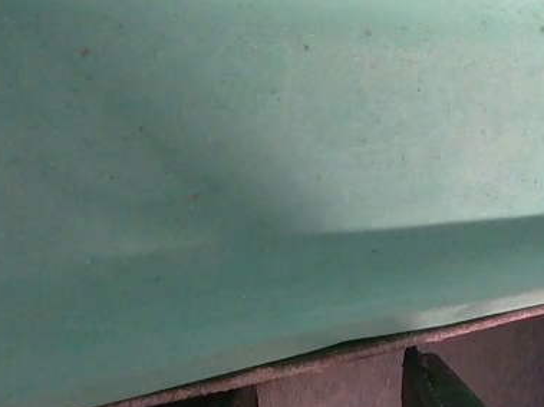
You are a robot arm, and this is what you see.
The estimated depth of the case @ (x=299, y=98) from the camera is 94mm.
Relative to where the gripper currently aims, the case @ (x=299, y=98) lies 5mm to the left and 44mm up.
